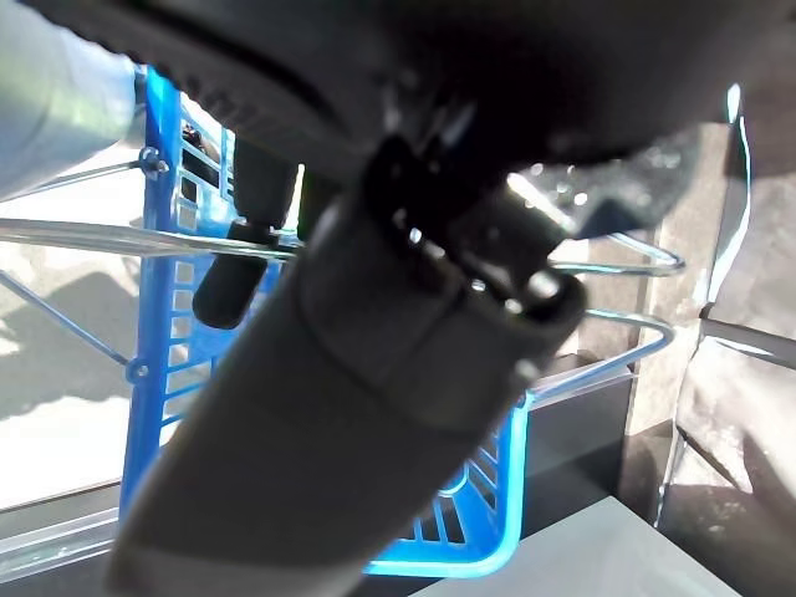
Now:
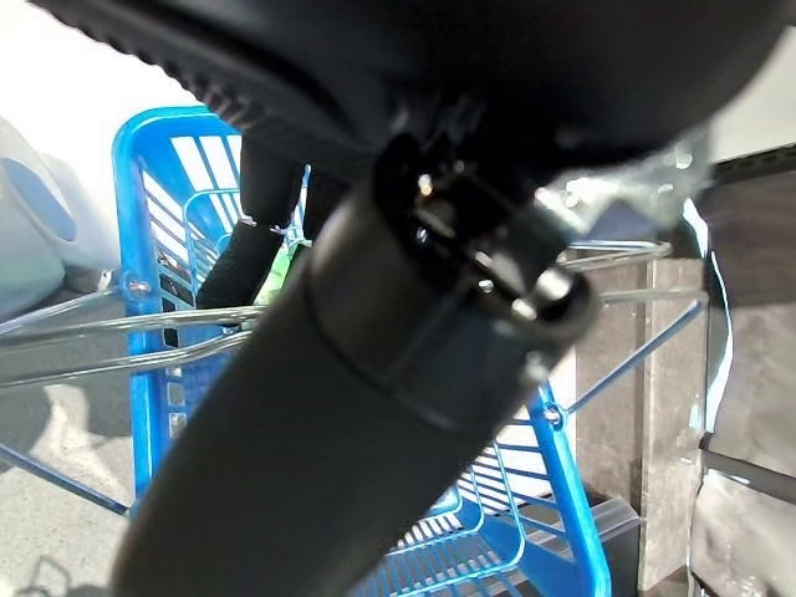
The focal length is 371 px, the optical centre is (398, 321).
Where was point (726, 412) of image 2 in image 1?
[731, 283]
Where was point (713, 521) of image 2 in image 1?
[702, 382]
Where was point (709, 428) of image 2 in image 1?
[711, 298]
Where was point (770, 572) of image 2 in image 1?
[749, 423]
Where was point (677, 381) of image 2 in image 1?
[685, 251]
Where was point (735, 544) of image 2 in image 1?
[720, 400]
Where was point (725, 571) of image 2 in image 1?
[707, 423]
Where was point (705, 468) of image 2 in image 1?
[702, 335]
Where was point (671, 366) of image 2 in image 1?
[681, 236]
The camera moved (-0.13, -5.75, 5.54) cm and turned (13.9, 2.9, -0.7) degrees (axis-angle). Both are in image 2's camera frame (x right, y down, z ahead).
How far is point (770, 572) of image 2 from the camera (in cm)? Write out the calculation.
In image 1: (749, 423)
Lens distortion: too large to triangulate
Depth ~ 61.1 cm
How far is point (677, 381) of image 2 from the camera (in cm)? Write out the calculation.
In image 1: (685, 251)
Lens distortion: small
Without the rotation = (685, 251) rotated by (-13.9, -2.9, 0.7) degrees = (653, 346)
Disparity in y = 346 - 381 = -35 px
Pixels from centre = 346 - 321 = 25 px
Depth = (focal length * move down - pixels from centre * move ahead) / disparity = (371 * (-5.75) - 25 * 5.54) / (-35) = (-2133.25 - 138.5) / (-35) = -2271.75 / (-35) = 64.9 cm
